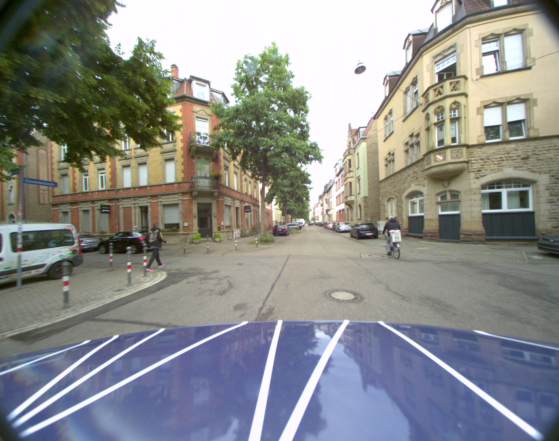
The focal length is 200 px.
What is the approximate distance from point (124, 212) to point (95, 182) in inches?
176

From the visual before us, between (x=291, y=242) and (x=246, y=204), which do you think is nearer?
(x=291, y=242)

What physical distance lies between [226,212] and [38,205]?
80.4 feet

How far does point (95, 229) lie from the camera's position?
18.7 m

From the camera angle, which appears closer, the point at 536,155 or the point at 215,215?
the point at 536,155

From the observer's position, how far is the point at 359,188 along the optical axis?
2826 centimetres

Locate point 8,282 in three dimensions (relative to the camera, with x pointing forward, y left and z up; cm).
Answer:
(505, 700, -155)

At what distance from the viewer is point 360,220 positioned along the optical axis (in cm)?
2766

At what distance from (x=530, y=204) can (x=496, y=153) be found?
124 inches

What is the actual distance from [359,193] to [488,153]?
17063 mm

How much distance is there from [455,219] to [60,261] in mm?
17780

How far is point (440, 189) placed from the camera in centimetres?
1172

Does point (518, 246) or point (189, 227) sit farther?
point (189, 227)

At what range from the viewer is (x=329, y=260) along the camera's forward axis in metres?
8.30

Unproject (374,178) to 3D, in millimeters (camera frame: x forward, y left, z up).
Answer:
(25311, -12051, 5705)

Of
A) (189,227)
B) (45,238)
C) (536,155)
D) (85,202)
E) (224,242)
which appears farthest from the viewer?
(85,202)

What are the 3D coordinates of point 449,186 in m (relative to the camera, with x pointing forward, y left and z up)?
(11.33, -9.73, 2.09)

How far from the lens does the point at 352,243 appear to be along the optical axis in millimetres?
14968

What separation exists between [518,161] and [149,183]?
24.4 metres

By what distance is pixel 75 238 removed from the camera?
21.7ft

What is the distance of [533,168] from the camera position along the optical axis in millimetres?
9853

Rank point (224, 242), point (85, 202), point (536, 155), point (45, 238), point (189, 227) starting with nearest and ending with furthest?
point (45, 238)
point (536, 155)
point (189, 227)
point (224, 242)
point (85, 202)

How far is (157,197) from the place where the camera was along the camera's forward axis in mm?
16583
